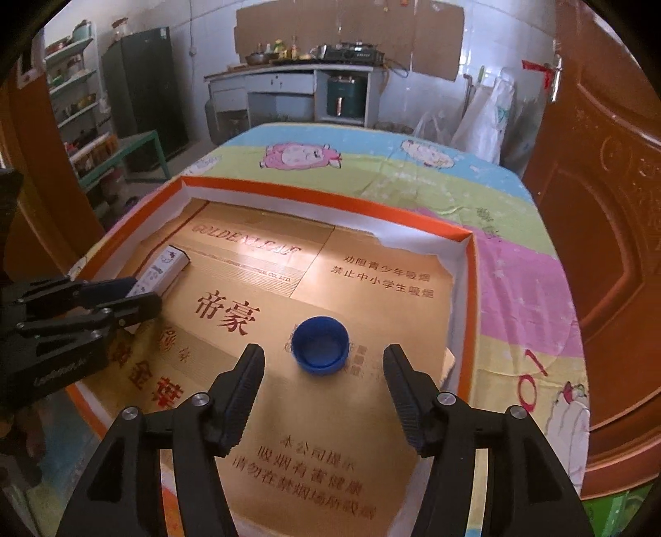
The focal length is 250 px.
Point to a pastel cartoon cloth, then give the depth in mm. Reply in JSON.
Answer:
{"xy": [371, 164], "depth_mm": 307}

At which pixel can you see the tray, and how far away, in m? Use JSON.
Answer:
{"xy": [331, 202], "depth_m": 0.200}

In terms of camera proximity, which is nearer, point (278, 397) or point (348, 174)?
point (278, 397)

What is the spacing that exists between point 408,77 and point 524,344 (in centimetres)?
189.2

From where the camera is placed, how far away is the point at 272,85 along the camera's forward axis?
4.020 ft

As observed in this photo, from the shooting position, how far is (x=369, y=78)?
3.446 feet

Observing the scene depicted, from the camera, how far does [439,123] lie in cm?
93.4

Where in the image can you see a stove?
(353, 54)

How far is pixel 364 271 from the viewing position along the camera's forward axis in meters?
0.181

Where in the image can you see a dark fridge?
(141, 82)

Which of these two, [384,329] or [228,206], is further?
[228,206]

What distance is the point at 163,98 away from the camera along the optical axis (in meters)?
1.592

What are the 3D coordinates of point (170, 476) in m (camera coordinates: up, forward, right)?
(-0.107, 0.090, -0.086)

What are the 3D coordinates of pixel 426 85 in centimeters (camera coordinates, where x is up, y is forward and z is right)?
(137.6, 127.4, 69.9)

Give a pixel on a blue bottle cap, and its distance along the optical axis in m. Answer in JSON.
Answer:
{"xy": [321, 345], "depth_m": 0.136}

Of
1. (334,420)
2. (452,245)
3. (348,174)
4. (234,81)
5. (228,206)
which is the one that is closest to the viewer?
(334,420)

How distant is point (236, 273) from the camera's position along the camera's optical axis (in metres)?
0.180

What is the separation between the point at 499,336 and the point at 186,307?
0.740 feet

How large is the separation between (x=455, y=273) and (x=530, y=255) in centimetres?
12.9

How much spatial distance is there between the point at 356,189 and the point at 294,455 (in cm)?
24.9

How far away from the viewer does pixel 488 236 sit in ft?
0.723

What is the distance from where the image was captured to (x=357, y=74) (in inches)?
44.85
